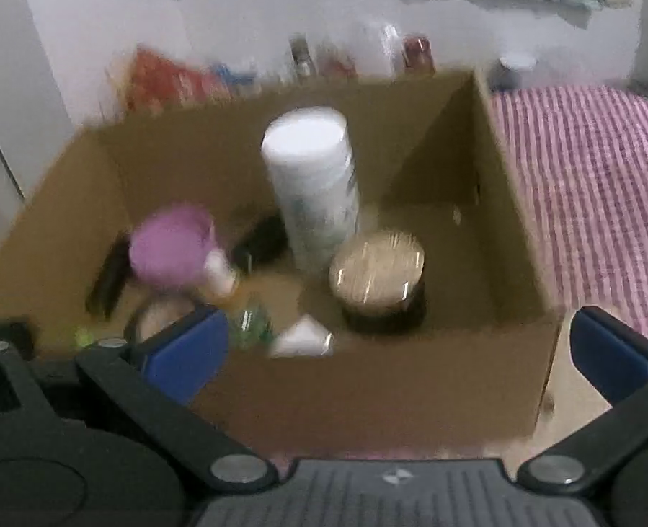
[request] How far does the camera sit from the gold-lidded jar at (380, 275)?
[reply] 32.3 cm.
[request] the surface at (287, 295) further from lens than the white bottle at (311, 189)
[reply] Yes.
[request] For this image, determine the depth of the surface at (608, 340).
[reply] 10.1 cm.
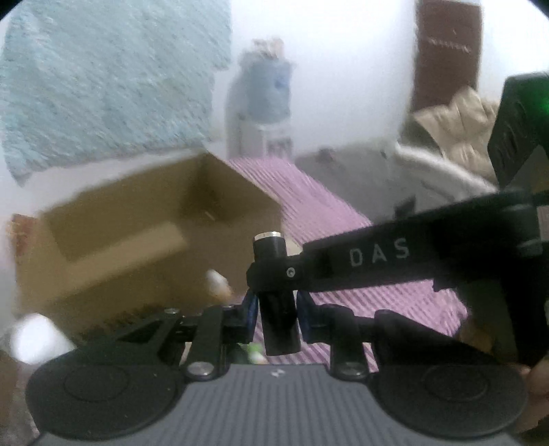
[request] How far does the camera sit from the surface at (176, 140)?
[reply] 129.2 cm.
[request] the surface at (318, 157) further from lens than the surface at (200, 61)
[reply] Yes.
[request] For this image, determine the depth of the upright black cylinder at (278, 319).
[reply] 12.5 cm.
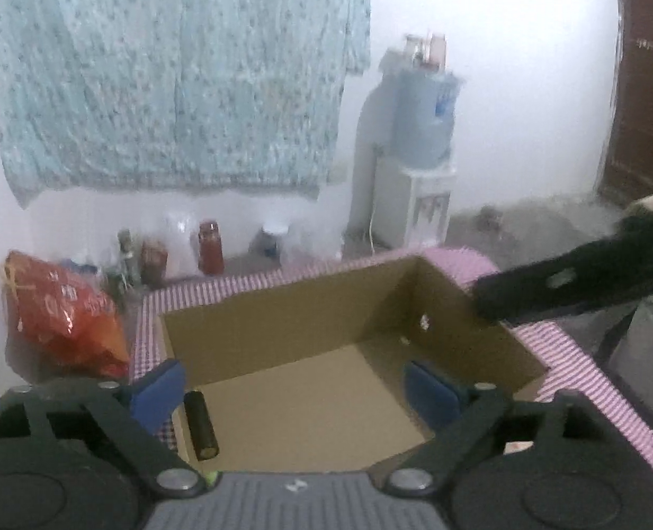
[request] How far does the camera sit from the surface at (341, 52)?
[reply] 129.6 cm.
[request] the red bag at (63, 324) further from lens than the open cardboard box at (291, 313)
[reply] Yes.
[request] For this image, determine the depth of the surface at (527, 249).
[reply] 170.6 cm.
